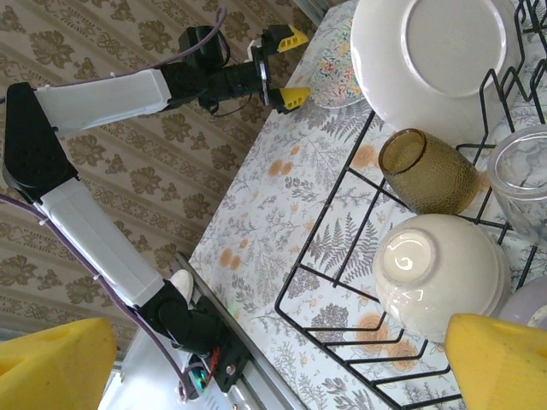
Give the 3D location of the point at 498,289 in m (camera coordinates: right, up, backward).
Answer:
(0.170, -0.064, -0.252)

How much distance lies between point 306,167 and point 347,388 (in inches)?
13.90

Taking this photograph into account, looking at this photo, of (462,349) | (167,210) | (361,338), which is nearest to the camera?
(462,349)

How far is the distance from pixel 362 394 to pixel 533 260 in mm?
206

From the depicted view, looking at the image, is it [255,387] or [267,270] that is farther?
[267,270]

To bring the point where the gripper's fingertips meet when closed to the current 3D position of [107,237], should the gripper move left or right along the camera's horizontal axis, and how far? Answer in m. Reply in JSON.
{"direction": "left", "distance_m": 0.228}

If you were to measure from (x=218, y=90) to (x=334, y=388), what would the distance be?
0.49m

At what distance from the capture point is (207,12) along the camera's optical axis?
751 mm

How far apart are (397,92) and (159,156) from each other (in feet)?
1.94

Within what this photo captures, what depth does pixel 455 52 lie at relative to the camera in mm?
322

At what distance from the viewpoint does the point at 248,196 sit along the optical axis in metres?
0.70

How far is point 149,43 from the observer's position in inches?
27.79

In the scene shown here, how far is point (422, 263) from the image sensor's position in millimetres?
263

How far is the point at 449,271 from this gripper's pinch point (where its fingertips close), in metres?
0.20

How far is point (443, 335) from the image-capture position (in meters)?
0.26

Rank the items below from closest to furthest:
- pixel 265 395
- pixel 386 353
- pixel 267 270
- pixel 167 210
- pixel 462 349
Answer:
pixel 462 349
pixel 386 353
pixel 265 395
pixel 267 270
pixel 167 210

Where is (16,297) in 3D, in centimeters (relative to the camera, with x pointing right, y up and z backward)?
(-53.5, -19.2, -68.0)

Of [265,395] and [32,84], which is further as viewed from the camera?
[32,84]

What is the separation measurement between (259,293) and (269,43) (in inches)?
16.21

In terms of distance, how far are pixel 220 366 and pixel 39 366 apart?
0.49m

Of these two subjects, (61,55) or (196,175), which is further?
(196,175)

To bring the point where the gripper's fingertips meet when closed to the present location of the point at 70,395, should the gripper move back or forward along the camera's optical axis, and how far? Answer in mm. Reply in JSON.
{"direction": "back", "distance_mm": 18}

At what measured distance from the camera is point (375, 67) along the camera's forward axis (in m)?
0.32

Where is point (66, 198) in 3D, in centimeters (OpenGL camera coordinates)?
(-26.4, 0.8, -41.6)

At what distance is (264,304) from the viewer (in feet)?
1.69

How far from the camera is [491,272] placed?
0.25 m

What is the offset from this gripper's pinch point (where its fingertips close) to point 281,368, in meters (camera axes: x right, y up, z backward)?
(0.006, -0.179, -0.341)
